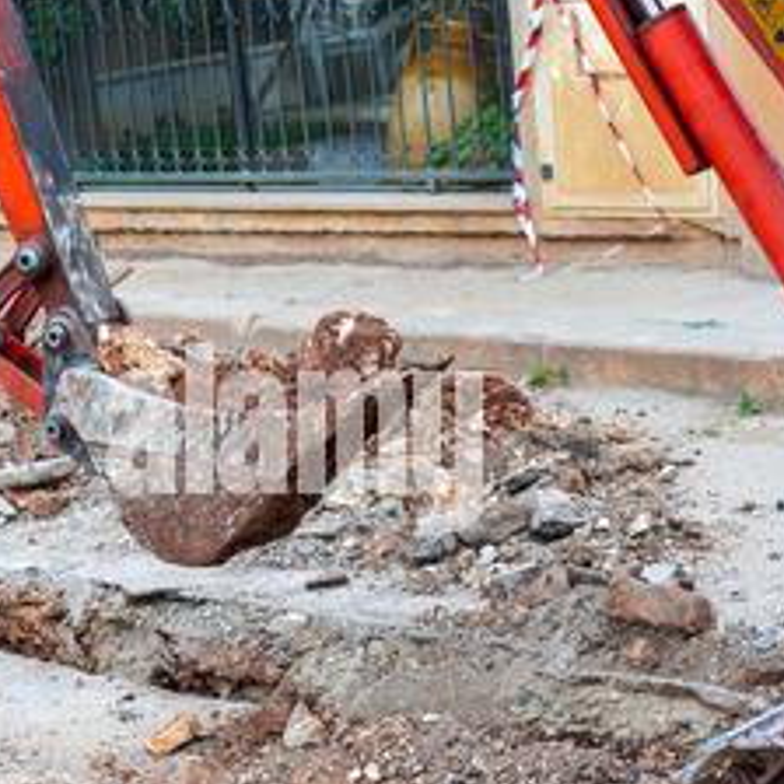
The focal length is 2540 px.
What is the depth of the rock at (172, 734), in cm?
634.8
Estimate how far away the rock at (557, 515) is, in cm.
744.3
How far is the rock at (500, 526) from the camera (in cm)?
743.0
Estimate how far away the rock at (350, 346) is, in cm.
783.6
